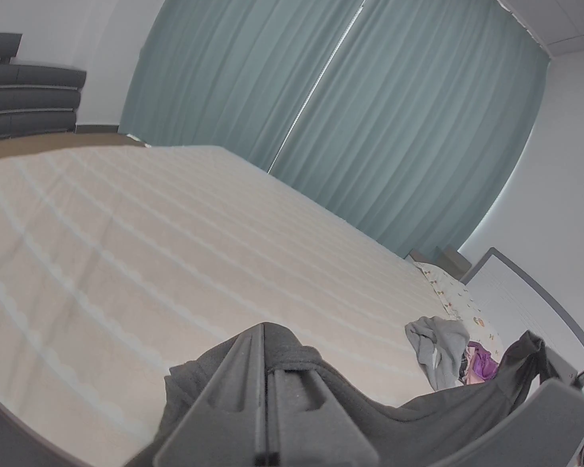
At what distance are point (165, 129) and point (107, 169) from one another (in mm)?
1454

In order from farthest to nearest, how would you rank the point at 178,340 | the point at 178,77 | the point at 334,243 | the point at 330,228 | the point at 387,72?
the point at 178,77 > the point at 387,72 > the point at 330,228 > the point at 334,243 > the point at 178,340

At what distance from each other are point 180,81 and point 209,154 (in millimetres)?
1024

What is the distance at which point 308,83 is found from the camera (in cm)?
122.3

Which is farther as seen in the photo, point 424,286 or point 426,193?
point 426,193

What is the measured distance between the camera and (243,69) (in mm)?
1221

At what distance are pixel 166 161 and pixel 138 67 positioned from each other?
1.705 m

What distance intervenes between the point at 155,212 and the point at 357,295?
0.544 metres

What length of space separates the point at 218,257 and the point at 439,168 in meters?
1.642

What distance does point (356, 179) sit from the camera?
56.65 inches

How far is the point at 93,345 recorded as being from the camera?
5.53 inches

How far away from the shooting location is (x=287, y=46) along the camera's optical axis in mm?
1127

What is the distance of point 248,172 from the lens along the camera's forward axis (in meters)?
1.014

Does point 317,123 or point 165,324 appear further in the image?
point 317,123

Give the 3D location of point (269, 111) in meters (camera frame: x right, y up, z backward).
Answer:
(-0.145, 0.872, -1.327)

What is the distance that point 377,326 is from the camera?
477mm

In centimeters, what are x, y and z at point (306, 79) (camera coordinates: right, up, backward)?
(12.5, 105.5, -121.0)

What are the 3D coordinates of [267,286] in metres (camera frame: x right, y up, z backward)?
(-0.045, -0.103, -0.391)

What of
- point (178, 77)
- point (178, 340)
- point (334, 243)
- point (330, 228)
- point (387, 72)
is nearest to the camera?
point (178, 340)

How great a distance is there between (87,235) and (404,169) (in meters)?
1.667

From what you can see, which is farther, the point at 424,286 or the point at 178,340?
the point at 424,286

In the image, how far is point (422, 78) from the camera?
109.6 cm

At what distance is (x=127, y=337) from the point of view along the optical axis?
174mm
